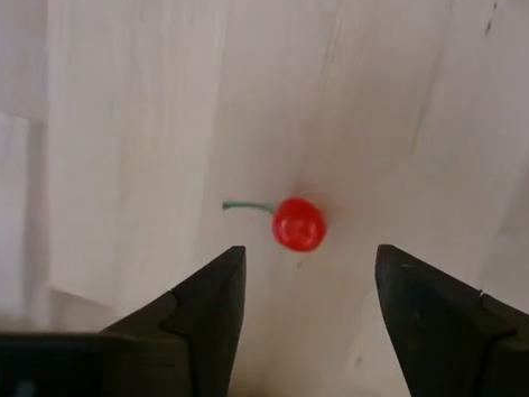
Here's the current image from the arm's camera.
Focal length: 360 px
What forward distance along the gripper's axis separates the fingertips from the small red cherry at pixel (x=297, y=224)? Roughly is fine.
Around 5 cm

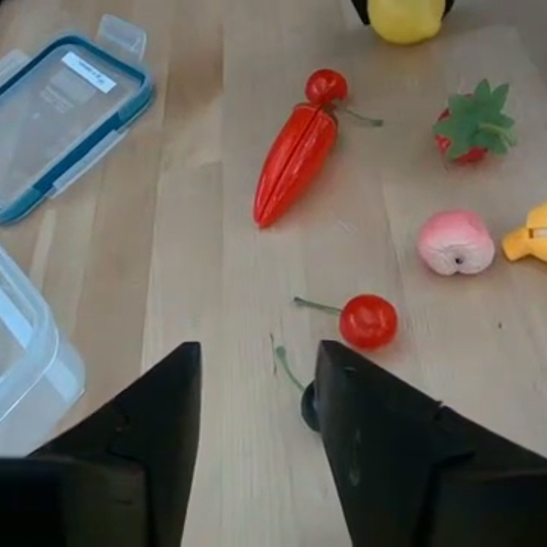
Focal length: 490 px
What forward distance along the gripper's axis separates the fingertips from the cherry at pixel (x=368, y=318)? Roughly is fine.
Around 10 cm

